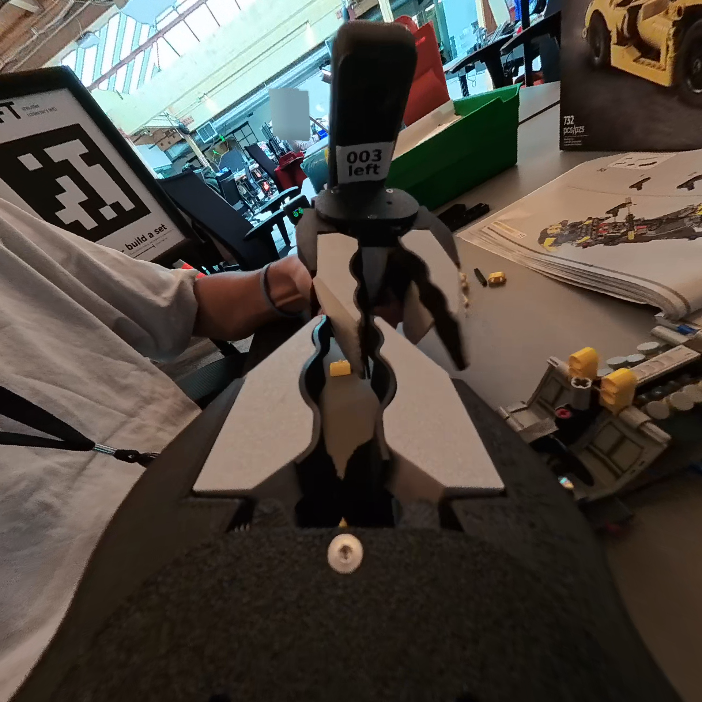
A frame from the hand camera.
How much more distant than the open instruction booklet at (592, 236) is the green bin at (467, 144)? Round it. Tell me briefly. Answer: I'd say 18 cm.
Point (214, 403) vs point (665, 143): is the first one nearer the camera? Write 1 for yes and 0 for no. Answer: 1
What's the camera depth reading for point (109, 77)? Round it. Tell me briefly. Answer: 446 cm, roughly.
